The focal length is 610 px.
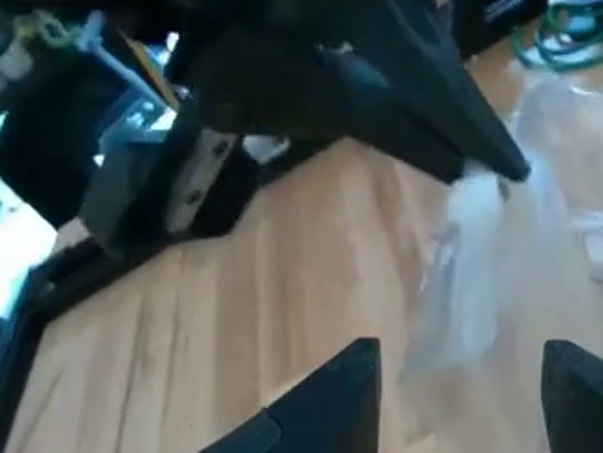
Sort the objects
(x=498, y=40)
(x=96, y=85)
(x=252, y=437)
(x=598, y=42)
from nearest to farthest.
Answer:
(x=252, y=437), (x=598, y=42), (x=498, y=40), (x=96, y=85)

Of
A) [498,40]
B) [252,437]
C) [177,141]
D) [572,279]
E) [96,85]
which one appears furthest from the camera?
[96,85]

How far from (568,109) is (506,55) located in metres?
0.11

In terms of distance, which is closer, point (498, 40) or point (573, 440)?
point (573, 440)

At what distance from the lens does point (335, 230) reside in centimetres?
46.3

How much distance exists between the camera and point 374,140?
0.16 meters

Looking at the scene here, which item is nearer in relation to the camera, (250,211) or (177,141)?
(177,141)

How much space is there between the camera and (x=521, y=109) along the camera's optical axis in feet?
1.34

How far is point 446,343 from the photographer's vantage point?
0.33m

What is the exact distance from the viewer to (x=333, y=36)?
153 millimetres

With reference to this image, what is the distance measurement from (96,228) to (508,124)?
0.31 metres

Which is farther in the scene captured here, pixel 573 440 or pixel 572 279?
pixel 572 279

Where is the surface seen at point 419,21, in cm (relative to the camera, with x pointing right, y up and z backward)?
(3.2, 5.5, -16.4)

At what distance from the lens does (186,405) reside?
442mm

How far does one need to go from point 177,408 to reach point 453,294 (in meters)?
0.22

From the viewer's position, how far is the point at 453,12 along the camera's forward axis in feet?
1.56

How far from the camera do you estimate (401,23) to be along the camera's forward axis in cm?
14.6

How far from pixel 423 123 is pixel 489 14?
38.0 centimetres

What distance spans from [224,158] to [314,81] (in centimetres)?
5.1

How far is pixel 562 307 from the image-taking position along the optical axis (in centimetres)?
29.5

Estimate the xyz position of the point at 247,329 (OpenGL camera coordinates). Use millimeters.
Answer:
(-38, -75, -453)

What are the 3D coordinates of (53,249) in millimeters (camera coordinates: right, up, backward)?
(-281, -28, -761)

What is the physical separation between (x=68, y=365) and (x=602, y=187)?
0.48 m
